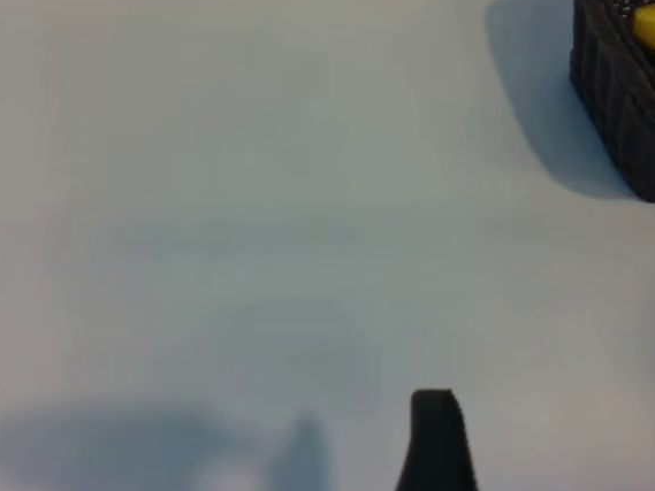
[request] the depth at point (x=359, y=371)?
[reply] Approximately 11.4 in
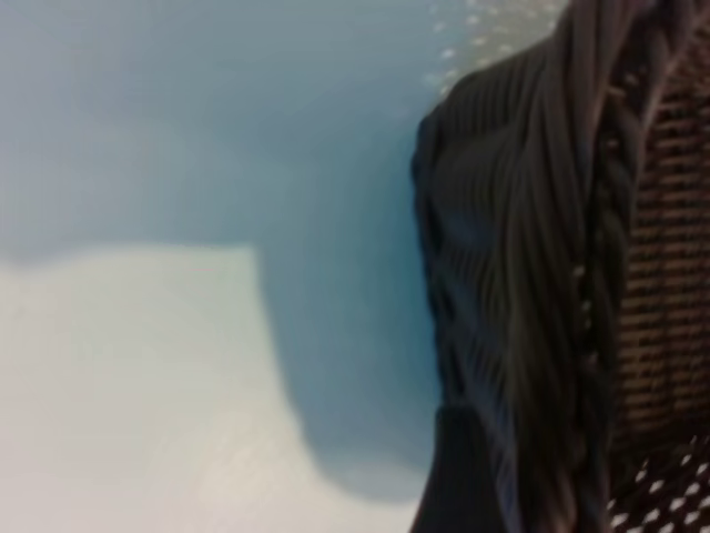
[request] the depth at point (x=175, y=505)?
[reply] Approximately 6.4 in
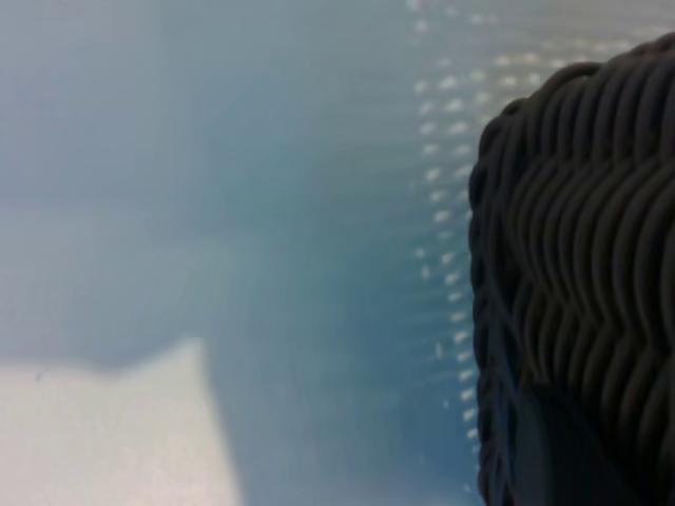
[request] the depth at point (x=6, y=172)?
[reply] Approximately 5.1 in
